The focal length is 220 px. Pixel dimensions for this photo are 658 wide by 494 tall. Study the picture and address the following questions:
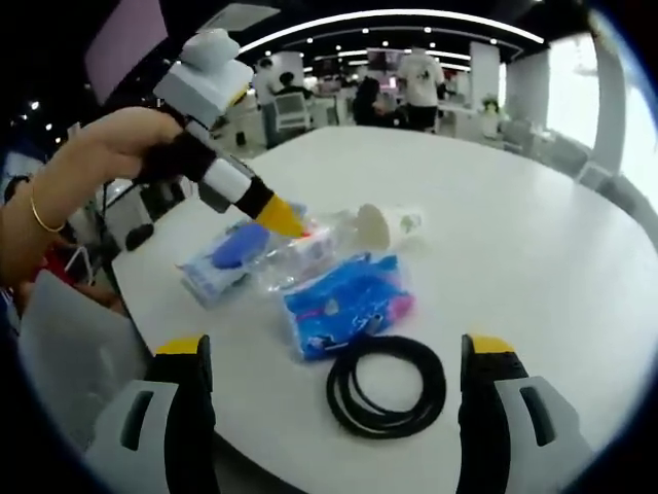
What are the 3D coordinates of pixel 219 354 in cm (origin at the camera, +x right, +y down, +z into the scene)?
(-12.4, 12.2, 19.3)

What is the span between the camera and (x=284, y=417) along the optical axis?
0.143m

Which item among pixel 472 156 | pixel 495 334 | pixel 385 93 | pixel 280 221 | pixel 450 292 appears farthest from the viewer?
pixel 385 93

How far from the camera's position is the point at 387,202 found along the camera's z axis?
0.398 m

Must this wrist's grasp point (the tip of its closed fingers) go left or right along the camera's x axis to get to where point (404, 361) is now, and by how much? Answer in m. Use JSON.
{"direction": "right", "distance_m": 0.056}

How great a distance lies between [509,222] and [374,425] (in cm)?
40.5

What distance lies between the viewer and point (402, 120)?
215.8 cm

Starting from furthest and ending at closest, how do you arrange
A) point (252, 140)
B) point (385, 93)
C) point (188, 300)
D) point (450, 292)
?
point (252, 140) → point (385, 93) → point (188, 300) → point (450, 292)

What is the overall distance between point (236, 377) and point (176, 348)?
13.4cm

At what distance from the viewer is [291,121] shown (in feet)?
8.579

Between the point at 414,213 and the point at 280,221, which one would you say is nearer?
the point at 280,221

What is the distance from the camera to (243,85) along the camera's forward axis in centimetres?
13.0

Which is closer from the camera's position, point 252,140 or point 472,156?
point 472,156

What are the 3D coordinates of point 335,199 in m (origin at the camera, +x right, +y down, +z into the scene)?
(0.005, -0.086, 0.422)

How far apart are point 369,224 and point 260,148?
403.1cm

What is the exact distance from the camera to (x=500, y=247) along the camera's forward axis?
0.274 m

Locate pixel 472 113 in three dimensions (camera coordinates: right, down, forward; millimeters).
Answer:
(1787, -1659, 2012)

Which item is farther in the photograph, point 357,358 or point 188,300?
point 188,300

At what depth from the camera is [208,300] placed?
0.241m

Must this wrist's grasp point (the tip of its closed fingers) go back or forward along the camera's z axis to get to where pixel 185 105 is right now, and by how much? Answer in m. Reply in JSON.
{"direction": "back", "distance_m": 0.023}

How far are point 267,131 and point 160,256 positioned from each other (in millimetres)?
3356

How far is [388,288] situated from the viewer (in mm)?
221

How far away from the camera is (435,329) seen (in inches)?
7.80

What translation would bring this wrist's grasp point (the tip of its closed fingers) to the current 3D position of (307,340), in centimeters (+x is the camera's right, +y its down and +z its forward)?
(-3.5, 3.6, 6.3)

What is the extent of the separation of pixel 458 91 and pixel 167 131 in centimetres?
545.9

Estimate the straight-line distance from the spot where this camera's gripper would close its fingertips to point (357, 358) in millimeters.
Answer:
73

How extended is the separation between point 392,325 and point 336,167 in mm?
456
